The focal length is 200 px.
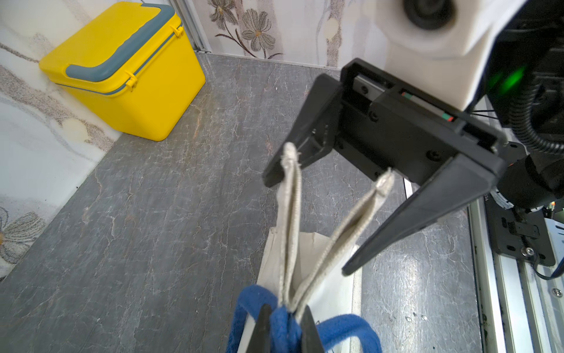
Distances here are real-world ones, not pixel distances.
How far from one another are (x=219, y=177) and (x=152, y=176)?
126mm

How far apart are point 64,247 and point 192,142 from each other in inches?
9.90

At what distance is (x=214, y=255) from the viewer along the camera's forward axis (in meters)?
0.30

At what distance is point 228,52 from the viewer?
1.758ft

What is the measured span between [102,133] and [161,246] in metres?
0.28

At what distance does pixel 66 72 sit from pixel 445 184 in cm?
49.2

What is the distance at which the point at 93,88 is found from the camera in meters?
0.30

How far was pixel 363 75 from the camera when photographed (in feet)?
0.42

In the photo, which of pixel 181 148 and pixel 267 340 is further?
pixel 181 148

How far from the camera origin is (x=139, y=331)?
27.0cm

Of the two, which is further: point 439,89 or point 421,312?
point 421,312

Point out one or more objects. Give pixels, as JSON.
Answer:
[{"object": "top hem", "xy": [291, 189]}]

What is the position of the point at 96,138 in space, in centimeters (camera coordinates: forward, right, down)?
(40.1, -38.8, -6.7)

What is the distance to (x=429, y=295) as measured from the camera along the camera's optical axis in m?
0.27

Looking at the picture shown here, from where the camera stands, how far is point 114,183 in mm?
361

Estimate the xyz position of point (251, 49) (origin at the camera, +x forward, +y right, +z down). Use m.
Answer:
(0.512, -0.093, -0.301)

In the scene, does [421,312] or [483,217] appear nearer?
[421,312]

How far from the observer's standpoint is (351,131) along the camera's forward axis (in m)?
0.15
